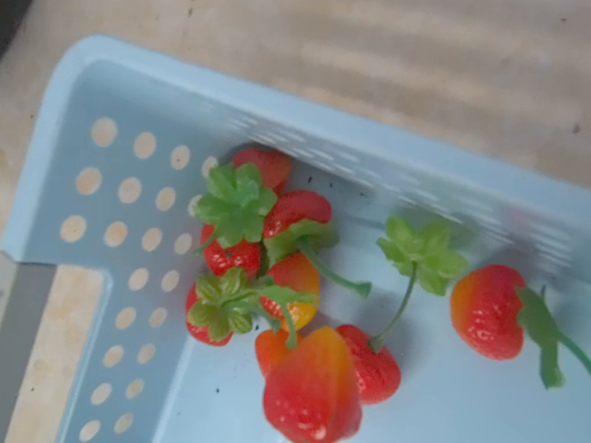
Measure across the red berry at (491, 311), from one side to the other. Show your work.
Physical size ≈ 1.9 cm
Edge pixels: (450, 310), (519, 313)
Apparent size = sqrt((519 - 450)^2 + (313 - 310)^2) = 69 px
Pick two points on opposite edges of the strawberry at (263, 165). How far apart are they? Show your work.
Physical size ≈ 2.0 cm
Edge pixels: (238, 152), (289, 178)
Apparent size = sqrt((289 - 238)^2 + (178 - 152)^2) = 57 px
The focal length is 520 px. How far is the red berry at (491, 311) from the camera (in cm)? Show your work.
Depth = focal length * physical size / apparent size = 520 * 1.9 / 69 = 14.3 cm
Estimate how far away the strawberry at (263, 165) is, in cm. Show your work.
Depth = focal length * physical size / apparent size = 520 * 2.0 / 57 = 18.2 cm
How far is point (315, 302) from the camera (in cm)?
17.4
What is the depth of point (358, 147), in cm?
9.9
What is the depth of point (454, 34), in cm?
17.2
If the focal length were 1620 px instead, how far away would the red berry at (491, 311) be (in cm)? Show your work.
Depth = focal length * physical size / apparent size = 1620 * 1.9 / 69 = 44.6 cm
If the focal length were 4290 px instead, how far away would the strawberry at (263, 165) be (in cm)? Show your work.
Depth = focal length * physical size / apparent size = 4290 * 2.0 / 57 = 150.5 cm
